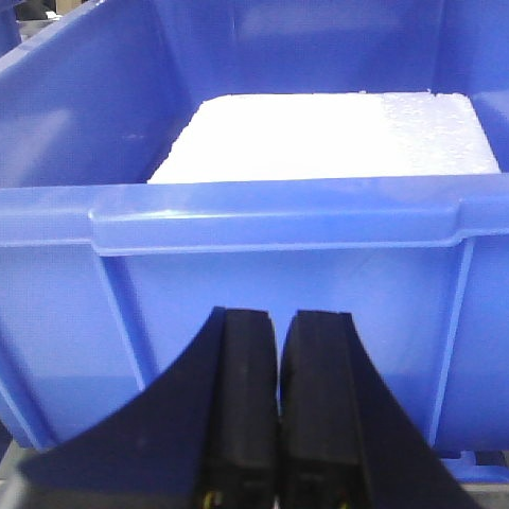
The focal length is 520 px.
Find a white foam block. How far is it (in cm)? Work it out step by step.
Pixel: (331, 132)
Edge pixels: (175, 140), (483, 130)
Size in pixels = √((483 - 175)² + (140 - 130)²) = 308 px
Actual size ≈ 25.0 cm
Distance from the camera = focal length · actual size / size in pixels = 520 · 25.0 / 308 = 42.2 cm
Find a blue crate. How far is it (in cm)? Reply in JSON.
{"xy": [278, 223], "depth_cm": 15.2}
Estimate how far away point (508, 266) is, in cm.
19.7
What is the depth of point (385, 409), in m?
0.083
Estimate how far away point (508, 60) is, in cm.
38.3
